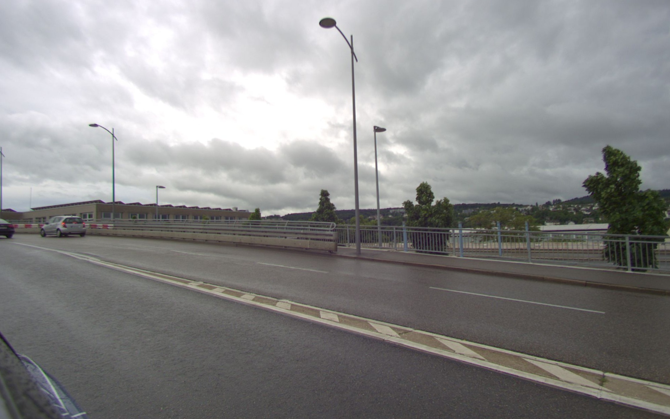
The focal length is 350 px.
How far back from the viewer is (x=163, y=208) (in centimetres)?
7580

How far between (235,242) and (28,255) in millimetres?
8325

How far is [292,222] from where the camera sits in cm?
1575

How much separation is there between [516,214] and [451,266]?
56529mm

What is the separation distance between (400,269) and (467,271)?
1932 mm

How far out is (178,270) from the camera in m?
9.88

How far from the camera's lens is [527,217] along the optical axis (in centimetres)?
5807

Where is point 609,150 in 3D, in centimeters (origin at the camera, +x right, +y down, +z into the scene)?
(865, -182, 1126)

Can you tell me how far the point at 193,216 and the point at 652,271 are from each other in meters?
80.0

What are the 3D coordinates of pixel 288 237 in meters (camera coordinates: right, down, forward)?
(-2.07, 1.21, 15.56)

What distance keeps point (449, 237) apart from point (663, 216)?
21.9ft

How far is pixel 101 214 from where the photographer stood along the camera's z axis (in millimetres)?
65755

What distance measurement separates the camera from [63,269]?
9.86 meters

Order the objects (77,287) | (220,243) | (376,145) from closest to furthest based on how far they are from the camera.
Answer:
(77,287)
(376,145)
(220,243)

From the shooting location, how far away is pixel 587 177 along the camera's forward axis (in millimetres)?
11219

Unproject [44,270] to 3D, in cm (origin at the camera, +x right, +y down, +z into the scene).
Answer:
(-819, 167, 979)

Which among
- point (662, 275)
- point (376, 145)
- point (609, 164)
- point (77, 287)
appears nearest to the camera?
point (77, 287)

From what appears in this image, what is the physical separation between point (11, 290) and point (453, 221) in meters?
14.0

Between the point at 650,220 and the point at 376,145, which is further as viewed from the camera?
the point at 376,145

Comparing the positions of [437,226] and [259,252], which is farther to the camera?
[259,252]

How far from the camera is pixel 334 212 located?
18.1 metres

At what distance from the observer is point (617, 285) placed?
827cm
